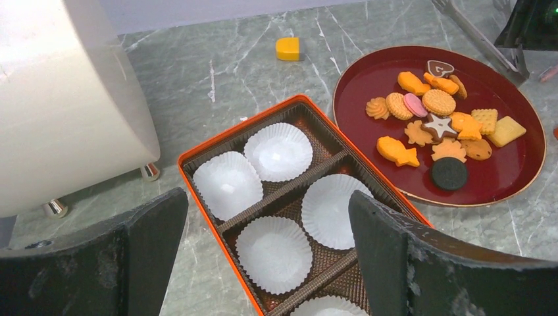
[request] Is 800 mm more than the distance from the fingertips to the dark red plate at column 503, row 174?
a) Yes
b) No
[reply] a
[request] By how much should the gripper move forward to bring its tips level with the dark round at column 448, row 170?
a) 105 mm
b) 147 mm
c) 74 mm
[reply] b
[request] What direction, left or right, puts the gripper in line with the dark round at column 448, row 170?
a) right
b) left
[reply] a
